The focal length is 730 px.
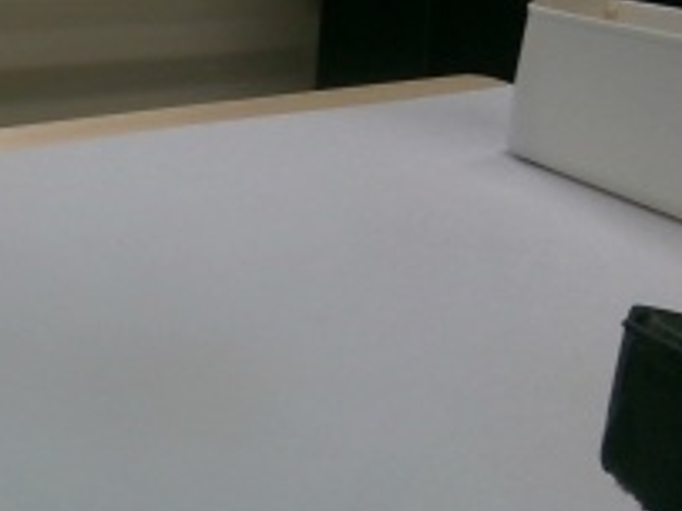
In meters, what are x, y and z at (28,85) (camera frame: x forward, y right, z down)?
(1.491, -0.668, -0.368)

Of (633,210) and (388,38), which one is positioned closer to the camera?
(633,210)

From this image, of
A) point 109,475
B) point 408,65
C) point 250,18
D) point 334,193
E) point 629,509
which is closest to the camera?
point 109,475

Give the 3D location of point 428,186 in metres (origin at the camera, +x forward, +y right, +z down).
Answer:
(0.455, 0.049, -0.040)

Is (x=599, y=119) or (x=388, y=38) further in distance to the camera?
(x=388, y=38)

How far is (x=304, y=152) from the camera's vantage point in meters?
0.479

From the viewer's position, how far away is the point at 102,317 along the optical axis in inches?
11.07

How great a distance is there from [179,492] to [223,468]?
0.055 feet

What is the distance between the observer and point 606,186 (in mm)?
475

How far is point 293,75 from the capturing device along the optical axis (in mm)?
1979

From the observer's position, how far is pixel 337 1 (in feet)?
4.995

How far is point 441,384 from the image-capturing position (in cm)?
28.0

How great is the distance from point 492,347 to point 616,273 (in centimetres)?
10.7

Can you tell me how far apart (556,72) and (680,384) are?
417mm

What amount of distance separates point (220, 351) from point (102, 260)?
8.5 cm

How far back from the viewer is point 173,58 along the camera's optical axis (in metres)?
1.708

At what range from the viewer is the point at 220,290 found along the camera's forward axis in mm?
315

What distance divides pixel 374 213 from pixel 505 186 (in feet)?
0.328

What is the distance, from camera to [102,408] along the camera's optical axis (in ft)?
0.772

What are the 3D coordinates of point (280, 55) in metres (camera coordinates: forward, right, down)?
(1.920, -0.163, -0.516)

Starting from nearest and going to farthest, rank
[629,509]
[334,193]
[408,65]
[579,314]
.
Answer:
1. [629,509]
2. [579,314]
3. [334,193]
4. [408,65]

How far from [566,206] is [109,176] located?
26.4 centimetres

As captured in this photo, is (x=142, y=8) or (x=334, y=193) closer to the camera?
(x=334, y=193)
